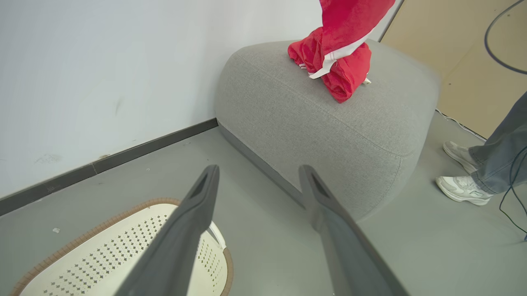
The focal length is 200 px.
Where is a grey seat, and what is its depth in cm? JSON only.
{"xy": [355, 138], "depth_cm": 41.0}
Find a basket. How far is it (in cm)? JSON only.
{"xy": [87, 269], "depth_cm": 34.0}
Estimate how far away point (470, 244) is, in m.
0.705
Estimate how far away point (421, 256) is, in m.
0.627
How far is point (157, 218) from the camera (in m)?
0.407
